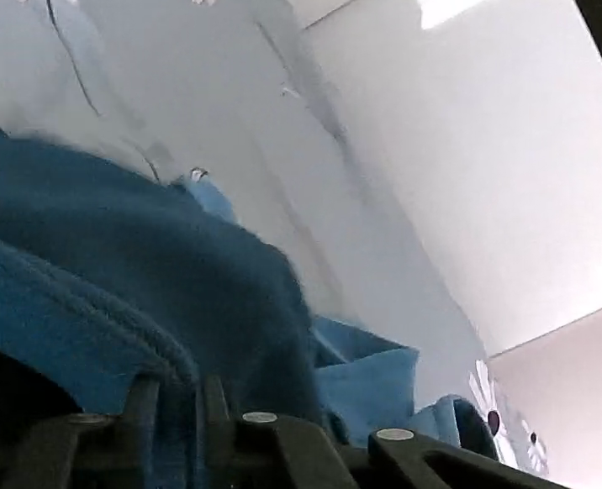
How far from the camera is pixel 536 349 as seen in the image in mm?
3219

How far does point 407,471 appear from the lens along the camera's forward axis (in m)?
0.086

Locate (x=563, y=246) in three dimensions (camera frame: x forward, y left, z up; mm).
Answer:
(1518, -679, -7)

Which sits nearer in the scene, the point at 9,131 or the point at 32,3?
the point at 9,131

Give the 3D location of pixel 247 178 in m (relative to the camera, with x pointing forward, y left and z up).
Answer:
(0.646, 0.054, 0.068)

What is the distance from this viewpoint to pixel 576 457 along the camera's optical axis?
2.480 meters

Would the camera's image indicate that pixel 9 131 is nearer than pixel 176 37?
Yes

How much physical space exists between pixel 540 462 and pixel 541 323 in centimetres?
41.0

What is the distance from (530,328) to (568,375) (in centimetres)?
148.7

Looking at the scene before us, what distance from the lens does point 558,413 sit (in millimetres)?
2756

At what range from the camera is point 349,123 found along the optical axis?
3.208 ft

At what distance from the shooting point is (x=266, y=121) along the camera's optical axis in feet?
2.449

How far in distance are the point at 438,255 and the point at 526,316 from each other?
1.088 feet

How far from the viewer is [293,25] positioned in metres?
0.950

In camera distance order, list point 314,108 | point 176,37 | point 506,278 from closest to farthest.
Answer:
point 176,37, point 314,108, point 506,278

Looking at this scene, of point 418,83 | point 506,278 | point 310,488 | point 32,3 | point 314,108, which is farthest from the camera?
point 506,278

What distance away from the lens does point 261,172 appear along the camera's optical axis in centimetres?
68.5

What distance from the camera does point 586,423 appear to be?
8.517ft

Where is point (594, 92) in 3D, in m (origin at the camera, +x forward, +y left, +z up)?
(1.300, -0.683, 0.337)

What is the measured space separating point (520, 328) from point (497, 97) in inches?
26.22

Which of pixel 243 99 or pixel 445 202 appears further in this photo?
pixel 445 202

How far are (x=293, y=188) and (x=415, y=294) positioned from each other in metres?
0.345

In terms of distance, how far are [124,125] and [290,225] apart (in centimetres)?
26.1
